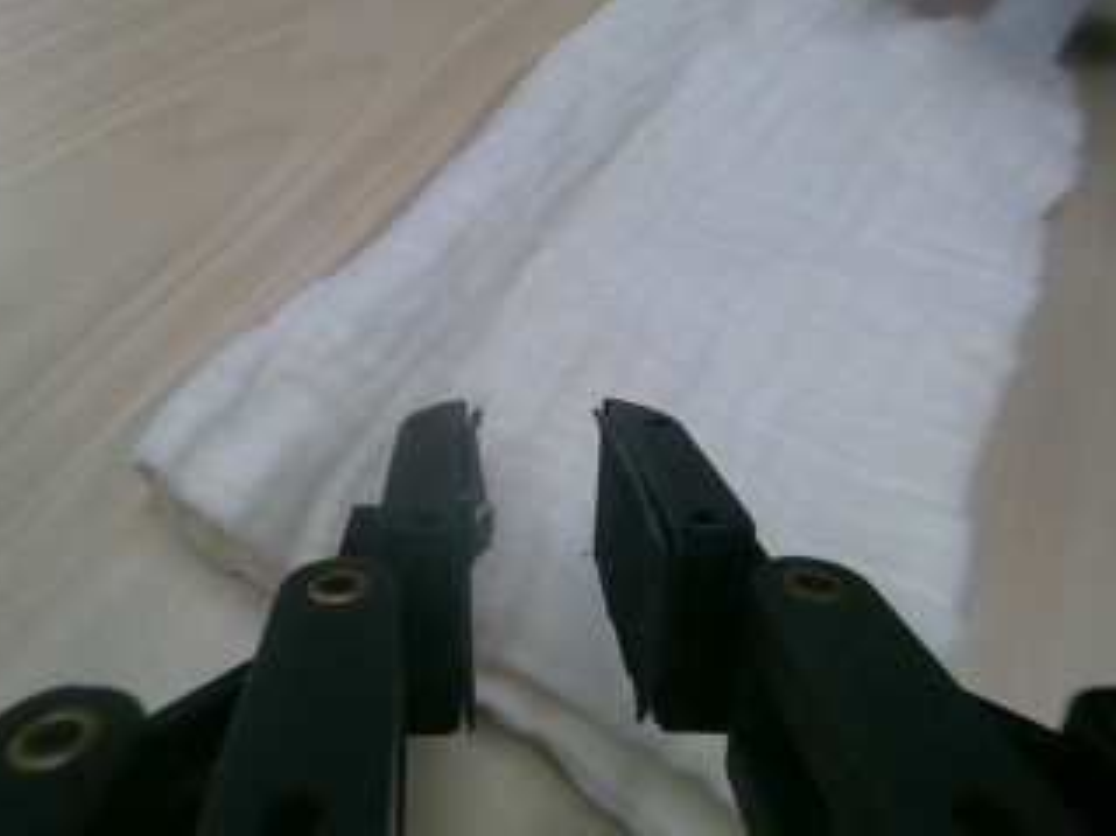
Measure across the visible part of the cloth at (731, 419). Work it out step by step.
True span: about 15.1 cm
Endpoints: (477, 140), (946, 655)
Span in the image = sqrt((946 - 477)^2 + (655 - 140)^2) = 697 px
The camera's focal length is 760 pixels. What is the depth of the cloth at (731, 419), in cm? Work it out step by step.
Distance = focal length * true span / span in the image = 760 * 15.1 / 697 = 16.5 cm
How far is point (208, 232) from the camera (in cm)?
16.3
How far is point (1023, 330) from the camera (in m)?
0.20
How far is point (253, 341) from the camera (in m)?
0.15
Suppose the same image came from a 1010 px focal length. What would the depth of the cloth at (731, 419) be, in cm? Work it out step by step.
Distance = focal length * true span / span in the image = 1010 * 15.1 / 697 = 21.9 cm
